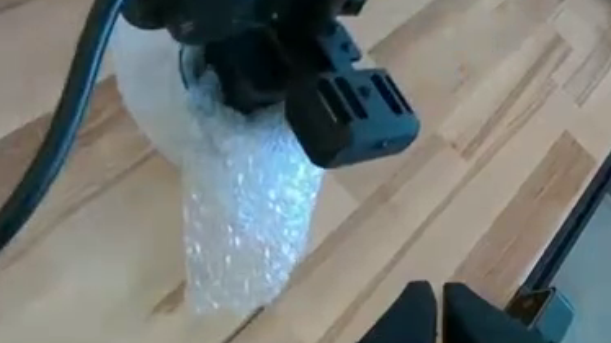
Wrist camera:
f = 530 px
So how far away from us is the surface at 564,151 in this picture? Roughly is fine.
From where the picture was taken, the surface at 564,151 is about 19 inches away.
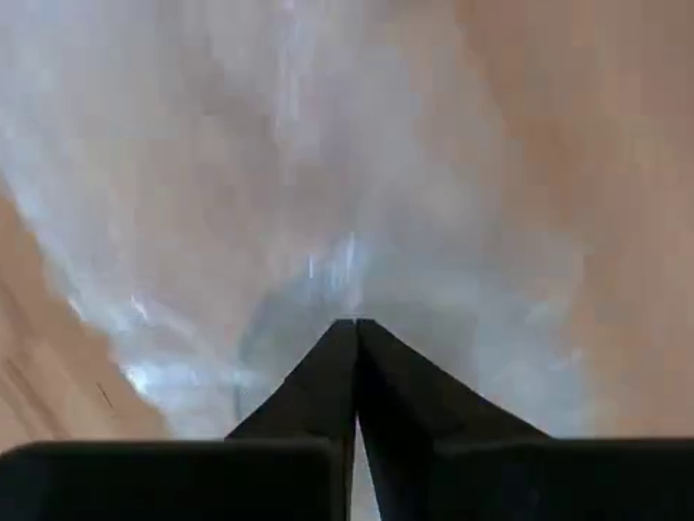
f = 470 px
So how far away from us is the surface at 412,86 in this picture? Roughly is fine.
From where the picture was taken, the surface at 412,86 is about 8 inches away.
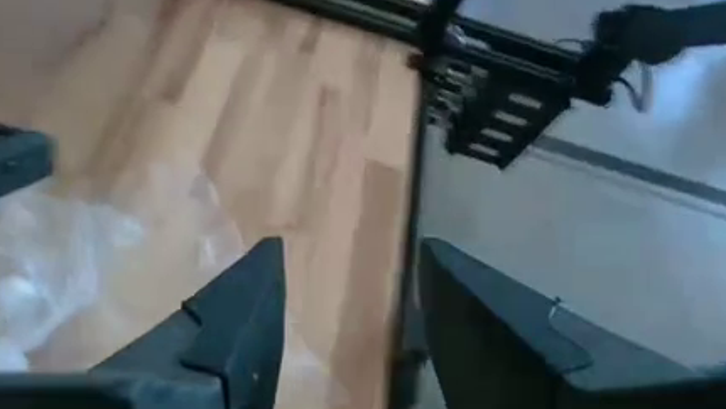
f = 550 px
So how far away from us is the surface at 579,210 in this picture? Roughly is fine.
From where the picture was taken, the surface at 579,210 is about 69 inches away.
